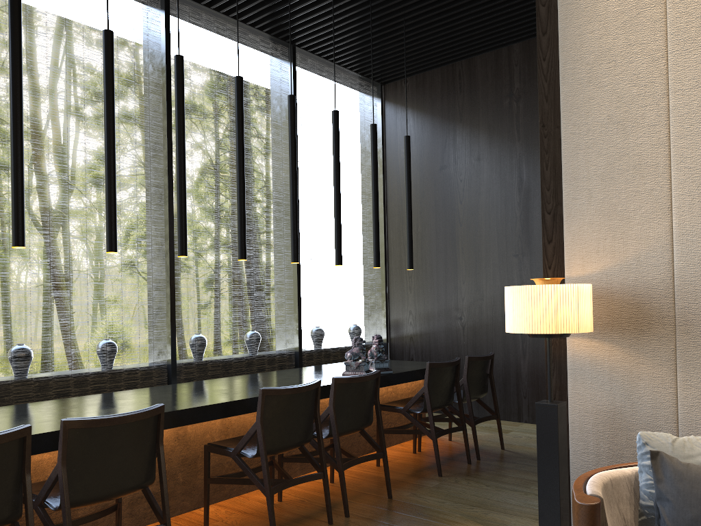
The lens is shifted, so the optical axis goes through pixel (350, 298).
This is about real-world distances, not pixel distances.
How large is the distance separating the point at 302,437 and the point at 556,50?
2442 millimetres

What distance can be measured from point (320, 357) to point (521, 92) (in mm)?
3473

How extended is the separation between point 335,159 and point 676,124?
2.78 metres

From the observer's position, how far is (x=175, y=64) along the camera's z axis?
12.4 ft

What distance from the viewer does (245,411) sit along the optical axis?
3.66 m

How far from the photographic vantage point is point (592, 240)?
2.86m

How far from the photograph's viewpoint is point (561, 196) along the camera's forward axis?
2.96 m

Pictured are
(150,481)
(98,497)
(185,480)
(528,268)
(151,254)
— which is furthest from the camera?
(528,268)

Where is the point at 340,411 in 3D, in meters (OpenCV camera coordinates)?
(-0.06, 0.69, 3.72)

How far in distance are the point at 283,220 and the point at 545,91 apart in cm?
358

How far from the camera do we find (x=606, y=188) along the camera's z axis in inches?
111

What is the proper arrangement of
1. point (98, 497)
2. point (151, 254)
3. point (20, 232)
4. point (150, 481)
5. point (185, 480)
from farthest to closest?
point (151, 254), point (185, 480), point (20, 232), point (150, 481), point (98, 497)

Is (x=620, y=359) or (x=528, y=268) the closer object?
(x=620, y=359)

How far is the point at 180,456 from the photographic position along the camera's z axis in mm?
3700

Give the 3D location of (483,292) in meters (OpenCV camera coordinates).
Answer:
(1.44, -0.07, 6.55)

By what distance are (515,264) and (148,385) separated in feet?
12.4

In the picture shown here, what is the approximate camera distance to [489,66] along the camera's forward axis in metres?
6.49

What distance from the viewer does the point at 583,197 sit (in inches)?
114

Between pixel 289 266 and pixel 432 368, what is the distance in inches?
92.5

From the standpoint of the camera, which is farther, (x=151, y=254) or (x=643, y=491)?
(x=151, y=254)

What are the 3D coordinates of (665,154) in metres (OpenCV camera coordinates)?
(1.38, -0.63, 2.66)

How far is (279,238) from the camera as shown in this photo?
6.36 meters

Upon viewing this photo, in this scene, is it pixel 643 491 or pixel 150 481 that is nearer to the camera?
pixel 643 491
